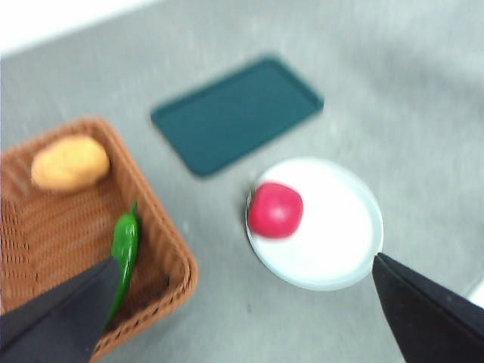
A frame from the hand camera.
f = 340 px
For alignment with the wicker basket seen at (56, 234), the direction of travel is left.
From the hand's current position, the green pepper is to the left.
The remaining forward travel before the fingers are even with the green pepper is 25 centimeters.
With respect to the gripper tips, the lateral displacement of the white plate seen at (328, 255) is 11 centimeters right.
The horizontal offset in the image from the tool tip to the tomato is 3 centimeters right.
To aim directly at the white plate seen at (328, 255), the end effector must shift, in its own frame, down.
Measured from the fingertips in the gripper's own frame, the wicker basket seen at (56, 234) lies 25 centimeters left, 15 centimeters down and 29 centimeters forward.
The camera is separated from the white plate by 46 centimeters.
